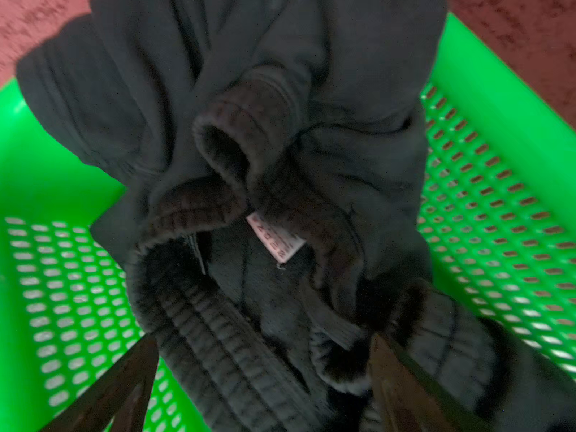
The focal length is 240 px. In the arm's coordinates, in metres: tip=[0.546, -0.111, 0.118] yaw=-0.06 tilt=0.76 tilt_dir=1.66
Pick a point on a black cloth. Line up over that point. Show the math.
Black cloth: pixel (238, 107)
Spot straight below the gripper: (269, 327)
Error right in the image ≈ -0.009 m
Error up in the image ≈ 0.105 m
Image right, in the arm's axes = (cos(yaw), sin(yaw)) = (cos(-0.06), sin(-0.06)) = (0.998, -0.060)
Image up, in the arm's axes = (-sin(yaw), cos(yaw)) = (0.060, 0.998)
Move = error right × image right + error up × image up = -0.009 × (0.998, -0.060) + 0.105 × (0.060, 0.998) = (-0.003, 0.105) m
Goal = tip + move = (0.546, -0.111) + (-0.003, 0.105) = (0.543, -0.006) m
Length of the move = √((-0.003)² + 0.105²) = 0.105 m
Lined up before moving (within 0.02 m)? 0.105 ≥ 0.02, so no
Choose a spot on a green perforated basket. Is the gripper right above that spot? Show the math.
Green perforated basket: pixel (515, 226)
Spot straight below the gripper: (269, 327)
Error right in the image ≈ 0.128 m
Error up in the image ≈ 0.049 m
Image right, in the arm's axes = (cos(yaw), sin(yaw)) = (cos(-0.06), sin(-0.06)) = (0.998, -0.060)
Image up, in the arm's axes = (-sin(yaw), cos(yaw)) = (0.060, 0.998)
Move = error right × image right + error up × image up = 0.128 × (0.998, -0.060) + 0.049 × (0.060, 0.998) = (0.131, 0.041) m
Goal = tip + move = (0.546, -0.111) + (0.131, 0.041) = (0.677, -0.070) m
Length of the move = √(0.131² + 0.041²) = 0.137 m
Lined up (within 0.02 m)? 0.137 ≥ 0.02, so no
